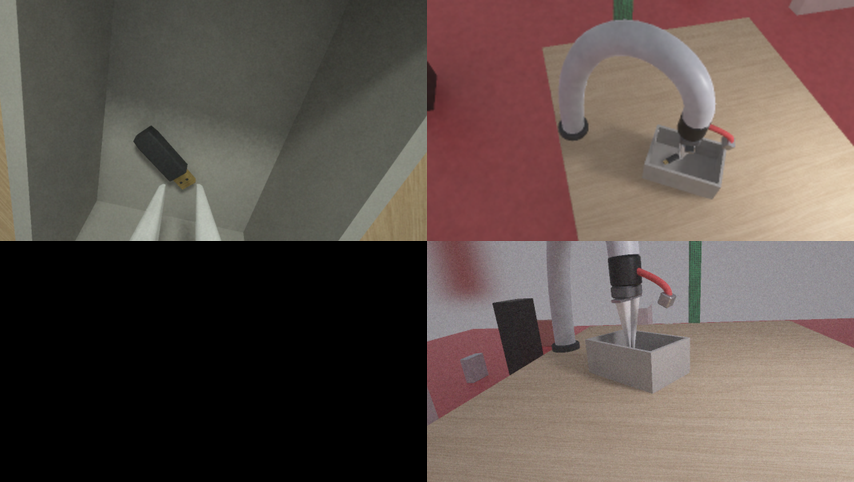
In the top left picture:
Could you tell me how far apart pixel (78, 99) and the plug at (164, 157) really are? Tell me briefly.
Answer: The distance is about 7.0 cm.
Checking: how far is the bin at (229, 90) from pixel (382, 5)? Tell me briefly.
Answer: Around 8.3 cm.
Which sits further from the lens, pixel (382, 5) or the bin at (229, 90)? Tell me briefly.
Answer: Farther: the bin at (229, 90)
checking depth order, the plug at (164, 157) or pixel (425, 200) nearer the camera? Tell me briefly.
Answer: The nearer one is the plug at (164, 157).
Find how much deeper pixel (220, 35) is than pixel (78, 99) in this image. Tell me briefly.
Answer: Estimated 2.5 cm.
In this picture, how far from the camera is pixel (236, 118)? Tell me briefly.
Answer: 17.3 cm or so.
What's the distance to pixel (277, 87) from the camera position? Tell me briefly.
Answer: Roughly 16.4 cm.
How much distance separates the camera from pixel (286, 25)? Tell me briefly.
Answer: Roughly 14.7 cm from the viewpoint.
